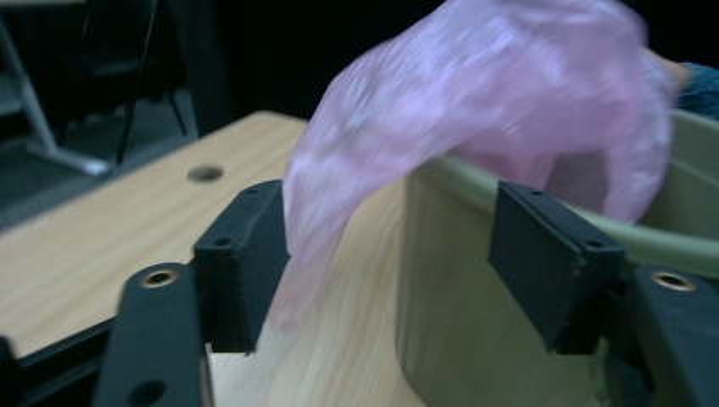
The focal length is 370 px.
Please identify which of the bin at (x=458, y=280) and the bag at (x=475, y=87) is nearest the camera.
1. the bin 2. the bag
2. the bag
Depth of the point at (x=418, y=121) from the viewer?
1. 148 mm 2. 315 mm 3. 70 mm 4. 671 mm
1. 148 mm
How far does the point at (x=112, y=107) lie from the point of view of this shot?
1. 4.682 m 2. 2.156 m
2. 2.156 m
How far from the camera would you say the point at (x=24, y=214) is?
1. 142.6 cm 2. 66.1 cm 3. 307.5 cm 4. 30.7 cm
1. 142.6 cm
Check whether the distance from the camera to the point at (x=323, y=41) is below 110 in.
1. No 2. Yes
2. Yes
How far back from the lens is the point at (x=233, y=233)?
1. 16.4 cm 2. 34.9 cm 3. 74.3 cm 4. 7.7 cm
4. 7.7 cm
